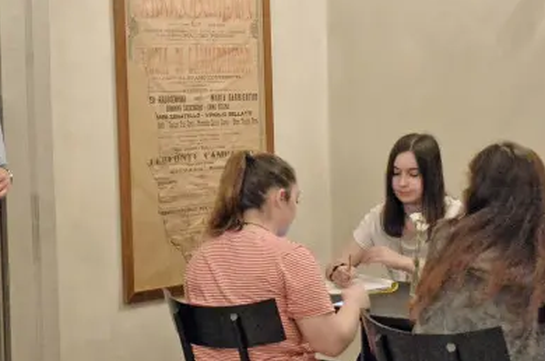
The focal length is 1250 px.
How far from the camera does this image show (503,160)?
2.92m

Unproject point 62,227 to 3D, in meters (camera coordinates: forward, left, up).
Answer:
(4.33, 0.73, -0.16)

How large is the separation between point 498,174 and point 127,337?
80.1 inches

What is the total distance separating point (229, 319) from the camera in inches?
131

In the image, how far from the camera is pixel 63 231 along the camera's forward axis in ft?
14.2

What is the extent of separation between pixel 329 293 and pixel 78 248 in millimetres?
1171

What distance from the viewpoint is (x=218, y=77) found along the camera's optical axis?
4.87m

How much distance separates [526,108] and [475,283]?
6.39 feet

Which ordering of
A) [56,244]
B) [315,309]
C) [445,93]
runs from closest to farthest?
[315,309]
[56,244]
[445,93]

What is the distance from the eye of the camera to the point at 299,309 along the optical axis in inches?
134

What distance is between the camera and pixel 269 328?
330cm

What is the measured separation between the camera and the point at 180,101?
4730 mm

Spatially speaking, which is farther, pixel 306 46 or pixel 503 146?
pixel 306 46

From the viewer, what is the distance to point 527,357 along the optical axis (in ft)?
9.36

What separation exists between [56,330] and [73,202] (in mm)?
477

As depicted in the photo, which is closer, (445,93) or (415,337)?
(415,337)

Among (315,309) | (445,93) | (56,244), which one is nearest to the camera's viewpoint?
(315,309)

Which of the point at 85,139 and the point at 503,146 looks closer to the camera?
the point at 503,146

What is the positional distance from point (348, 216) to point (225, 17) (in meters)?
1.03

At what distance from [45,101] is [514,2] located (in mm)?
1794

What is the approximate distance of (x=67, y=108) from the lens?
436 cm

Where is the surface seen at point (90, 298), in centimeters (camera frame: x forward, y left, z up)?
(443, 65, -42)

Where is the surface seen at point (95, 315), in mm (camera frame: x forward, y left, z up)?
(4447, 632, -483)
